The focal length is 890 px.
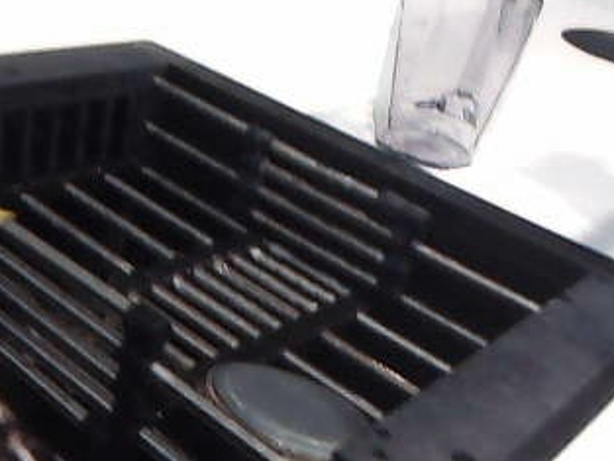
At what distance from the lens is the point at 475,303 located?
462 mm

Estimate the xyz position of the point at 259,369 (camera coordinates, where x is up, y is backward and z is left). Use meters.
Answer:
(-0.063, -0.398, 0.021)

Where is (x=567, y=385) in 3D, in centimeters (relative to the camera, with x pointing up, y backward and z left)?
(-5.8, -33.7, -9.7)

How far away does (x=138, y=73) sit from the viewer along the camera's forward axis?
56.1 centimetres

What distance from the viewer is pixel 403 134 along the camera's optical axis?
541 millimetres

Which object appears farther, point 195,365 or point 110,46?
point 110,46

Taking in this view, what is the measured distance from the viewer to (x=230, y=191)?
1.821ft

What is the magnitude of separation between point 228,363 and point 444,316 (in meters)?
0.12

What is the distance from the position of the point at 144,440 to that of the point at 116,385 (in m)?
0.02

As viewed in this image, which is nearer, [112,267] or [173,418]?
[173,418]

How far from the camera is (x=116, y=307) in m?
0.34

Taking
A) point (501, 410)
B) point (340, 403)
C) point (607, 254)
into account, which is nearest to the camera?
point (501, 410)

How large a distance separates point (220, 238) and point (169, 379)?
0.763ft

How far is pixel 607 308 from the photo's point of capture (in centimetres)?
39.9

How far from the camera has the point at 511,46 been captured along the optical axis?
51.9cm

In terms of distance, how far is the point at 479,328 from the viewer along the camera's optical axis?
18.18 inches

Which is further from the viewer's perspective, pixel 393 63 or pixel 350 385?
pixel 393 63

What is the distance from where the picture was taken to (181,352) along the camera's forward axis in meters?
0.43

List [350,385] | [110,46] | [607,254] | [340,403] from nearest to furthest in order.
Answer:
[340,403] < [350,385] < [607,254] < [110,46]

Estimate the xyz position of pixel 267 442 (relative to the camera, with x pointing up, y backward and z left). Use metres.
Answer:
(-0.082, -0.341, 0.015)

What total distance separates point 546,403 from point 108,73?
1.116 feet

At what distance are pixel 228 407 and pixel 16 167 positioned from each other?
242mm

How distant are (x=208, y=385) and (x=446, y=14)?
26.0cm
